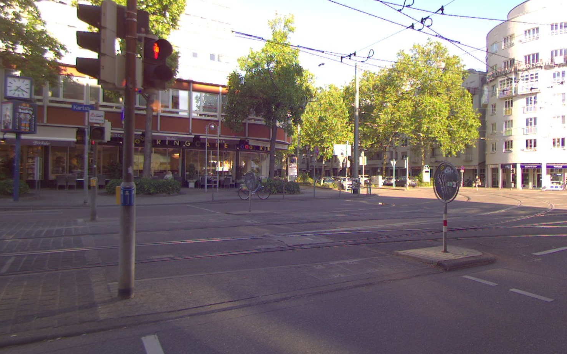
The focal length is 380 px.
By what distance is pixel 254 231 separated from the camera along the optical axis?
877 centimetres

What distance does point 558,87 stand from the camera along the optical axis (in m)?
46.8

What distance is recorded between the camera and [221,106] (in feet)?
97.8

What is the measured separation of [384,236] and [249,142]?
2387 centimetres

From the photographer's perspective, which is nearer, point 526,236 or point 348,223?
point 526,236

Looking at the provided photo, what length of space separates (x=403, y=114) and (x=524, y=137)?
1630 centimetres

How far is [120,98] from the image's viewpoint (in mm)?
4165

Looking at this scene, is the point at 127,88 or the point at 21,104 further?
the point at 21,104

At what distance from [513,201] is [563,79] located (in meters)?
38.3

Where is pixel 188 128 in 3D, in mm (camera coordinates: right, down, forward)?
(-7071, -3503, 28460)

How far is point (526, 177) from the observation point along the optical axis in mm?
52032

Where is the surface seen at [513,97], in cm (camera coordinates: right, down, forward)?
(3186, -1063, 5084)

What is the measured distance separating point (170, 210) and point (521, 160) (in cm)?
5392

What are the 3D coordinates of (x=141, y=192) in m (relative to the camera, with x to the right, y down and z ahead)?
(-7.93, 0.83, 21.62)

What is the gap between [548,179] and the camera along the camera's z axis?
171 feet

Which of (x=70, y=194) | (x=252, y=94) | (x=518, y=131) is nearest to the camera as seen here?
(x=70, y=194)

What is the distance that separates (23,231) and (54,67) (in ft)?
64.1

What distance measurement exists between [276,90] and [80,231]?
2049 centimetres

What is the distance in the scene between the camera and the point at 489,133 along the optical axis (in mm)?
55547

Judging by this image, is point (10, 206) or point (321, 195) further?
point (321, 195)

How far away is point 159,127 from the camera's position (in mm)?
27599

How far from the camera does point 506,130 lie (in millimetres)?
51890

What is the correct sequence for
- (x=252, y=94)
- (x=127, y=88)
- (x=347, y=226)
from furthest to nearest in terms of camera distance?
(x=252, y=94)
(x=347, y=226)
(x=127, y=88)
